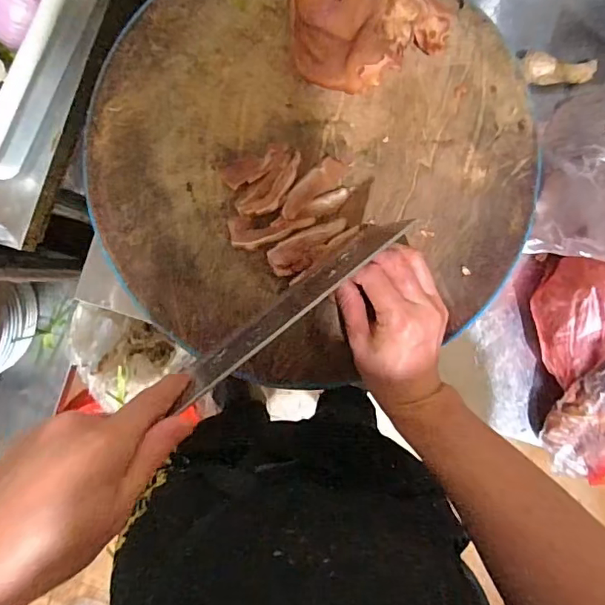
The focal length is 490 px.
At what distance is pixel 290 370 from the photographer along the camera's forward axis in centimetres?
46.6

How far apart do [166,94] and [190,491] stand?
41.9 centimetres

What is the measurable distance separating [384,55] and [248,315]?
26.2cm

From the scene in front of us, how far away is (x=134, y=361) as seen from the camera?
3.732ft

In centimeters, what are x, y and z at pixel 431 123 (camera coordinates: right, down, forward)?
(12.2, -17.1, 45.7)

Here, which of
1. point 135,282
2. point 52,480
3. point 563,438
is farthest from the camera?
point 563,438

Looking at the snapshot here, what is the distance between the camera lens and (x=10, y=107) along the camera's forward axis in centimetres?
46.9

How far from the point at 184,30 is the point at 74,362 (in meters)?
0.865

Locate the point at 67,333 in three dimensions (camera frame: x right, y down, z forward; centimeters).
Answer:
(-53.9, 6.7, 113.4)

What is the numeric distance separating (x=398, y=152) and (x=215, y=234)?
189 mm

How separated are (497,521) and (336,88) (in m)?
0.373

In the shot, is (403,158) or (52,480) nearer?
(52,480)

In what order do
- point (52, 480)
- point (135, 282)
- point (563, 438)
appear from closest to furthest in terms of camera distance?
point (52, 480) < point (135, 282) < point (563, 438)

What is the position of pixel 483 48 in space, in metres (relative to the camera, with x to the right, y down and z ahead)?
(0.172, -0.241, 0.451)

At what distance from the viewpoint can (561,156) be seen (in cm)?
45.9

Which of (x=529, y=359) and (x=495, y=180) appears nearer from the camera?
(x=495, y=180)

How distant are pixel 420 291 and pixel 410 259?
1.20 inches

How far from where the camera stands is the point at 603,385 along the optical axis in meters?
0.523

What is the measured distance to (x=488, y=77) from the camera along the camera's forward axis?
45.3 cm

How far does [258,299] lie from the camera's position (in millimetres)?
454

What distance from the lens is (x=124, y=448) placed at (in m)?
0.286

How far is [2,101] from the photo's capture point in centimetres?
46.2
